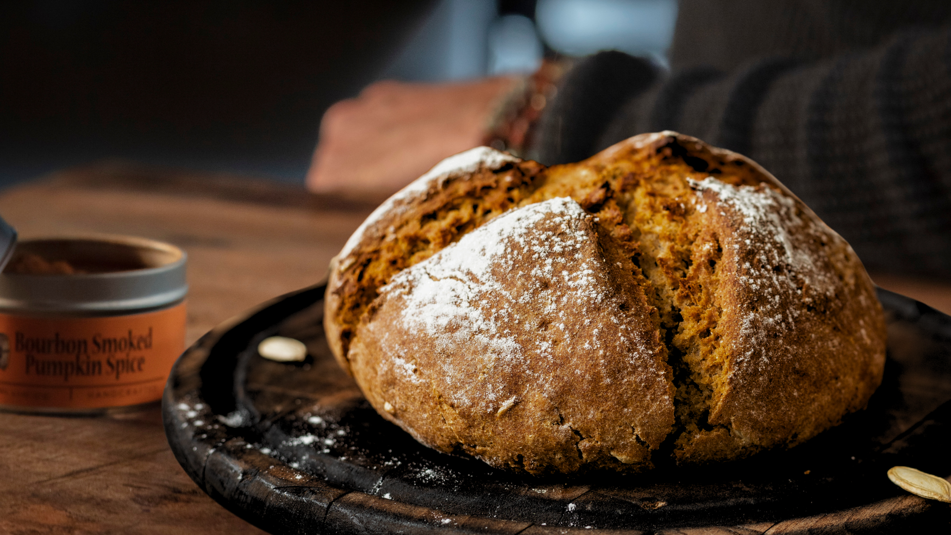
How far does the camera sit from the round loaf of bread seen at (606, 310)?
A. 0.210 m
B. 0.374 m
B

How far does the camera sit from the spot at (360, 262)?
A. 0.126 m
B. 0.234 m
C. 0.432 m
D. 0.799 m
C

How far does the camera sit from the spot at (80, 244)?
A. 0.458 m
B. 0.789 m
A

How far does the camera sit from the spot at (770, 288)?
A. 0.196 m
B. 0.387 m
B

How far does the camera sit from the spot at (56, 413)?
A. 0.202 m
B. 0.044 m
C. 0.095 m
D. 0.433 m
D

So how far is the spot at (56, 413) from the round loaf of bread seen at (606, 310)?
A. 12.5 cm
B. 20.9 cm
B

